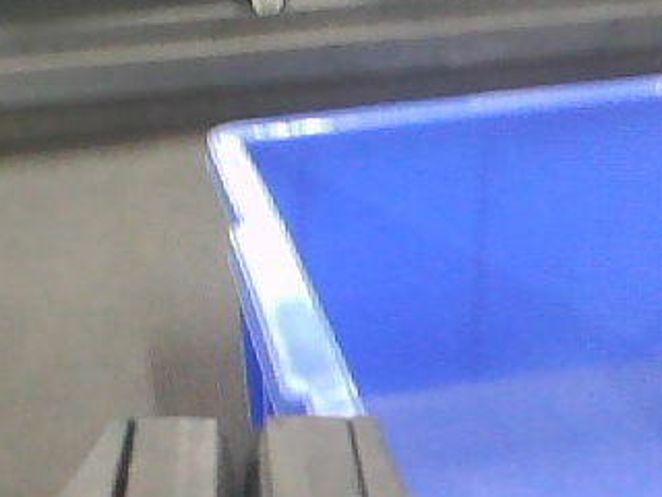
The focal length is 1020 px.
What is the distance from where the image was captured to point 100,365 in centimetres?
63.8

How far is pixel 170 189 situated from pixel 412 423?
36.9 cm

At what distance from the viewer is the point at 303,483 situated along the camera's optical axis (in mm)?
99

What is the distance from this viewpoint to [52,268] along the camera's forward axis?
0.751 meters

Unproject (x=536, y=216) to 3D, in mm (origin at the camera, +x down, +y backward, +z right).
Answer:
(-18, -569, 110)

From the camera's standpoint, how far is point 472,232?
1.850 feet

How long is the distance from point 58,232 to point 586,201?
0.423 meters

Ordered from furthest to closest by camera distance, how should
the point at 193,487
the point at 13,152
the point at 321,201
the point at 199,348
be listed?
1. the point at 13,152
2. the point at 199,348
3. the point at 321,201
4. the point at 193,487

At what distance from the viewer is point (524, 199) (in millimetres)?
563

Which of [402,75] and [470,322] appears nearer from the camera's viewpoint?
[470,322]

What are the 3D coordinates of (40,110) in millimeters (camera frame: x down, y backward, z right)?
(-130, -940, -275)

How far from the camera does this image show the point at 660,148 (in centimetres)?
57.0

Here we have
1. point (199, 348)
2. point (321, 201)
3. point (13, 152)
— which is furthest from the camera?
point (13, 152)

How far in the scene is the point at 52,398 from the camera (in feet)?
1.996

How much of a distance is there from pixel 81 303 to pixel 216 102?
33.2cm

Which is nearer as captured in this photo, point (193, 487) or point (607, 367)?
point (193, 487)

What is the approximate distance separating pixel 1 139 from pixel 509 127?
57.1cm

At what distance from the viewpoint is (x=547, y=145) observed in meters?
0.551

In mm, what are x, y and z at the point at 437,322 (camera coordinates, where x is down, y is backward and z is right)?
(41, -584, 59)

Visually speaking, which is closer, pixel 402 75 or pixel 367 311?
pixel 367 311

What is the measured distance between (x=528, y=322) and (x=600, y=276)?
0.047 metres

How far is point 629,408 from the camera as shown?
1.940 feet

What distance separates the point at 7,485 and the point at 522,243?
0.307 metres
